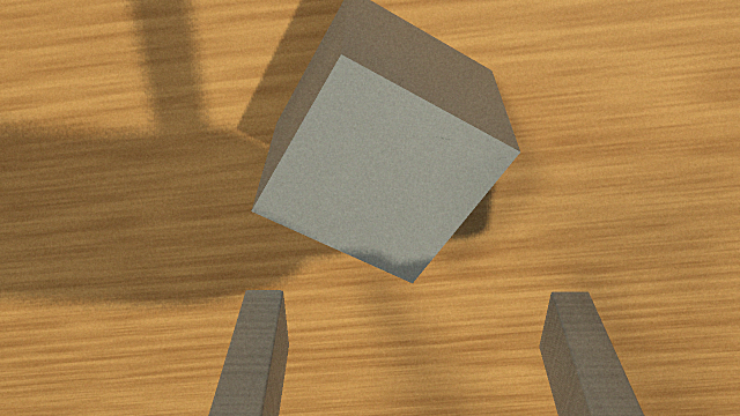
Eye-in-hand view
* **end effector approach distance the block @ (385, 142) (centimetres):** 1.5
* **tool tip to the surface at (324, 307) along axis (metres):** 0.061
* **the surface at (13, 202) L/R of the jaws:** left
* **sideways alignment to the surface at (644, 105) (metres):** right 0.069
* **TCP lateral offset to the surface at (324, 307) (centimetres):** left 2.8
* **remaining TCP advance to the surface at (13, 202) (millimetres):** 62
